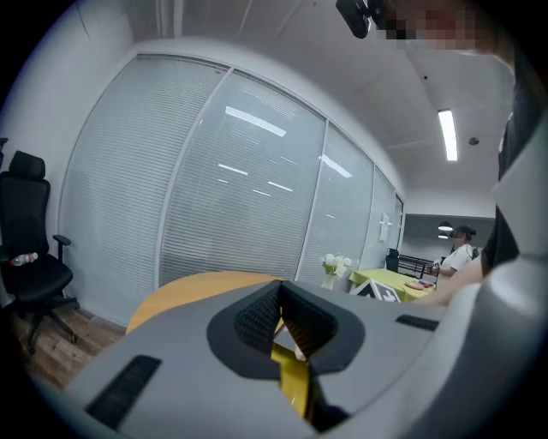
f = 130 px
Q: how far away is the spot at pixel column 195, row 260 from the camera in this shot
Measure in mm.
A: 776 mm.
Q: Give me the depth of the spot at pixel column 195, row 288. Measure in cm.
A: 51.4 cm.
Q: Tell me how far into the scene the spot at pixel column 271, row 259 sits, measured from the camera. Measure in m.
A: 1.010 m.
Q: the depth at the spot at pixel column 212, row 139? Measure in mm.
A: 772 mm.
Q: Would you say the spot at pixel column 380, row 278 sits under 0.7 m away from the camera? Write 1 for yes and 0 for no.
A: 0
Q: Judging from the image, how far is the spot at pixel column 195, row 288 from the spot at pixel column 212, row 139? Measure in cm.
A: 92.7 cm.
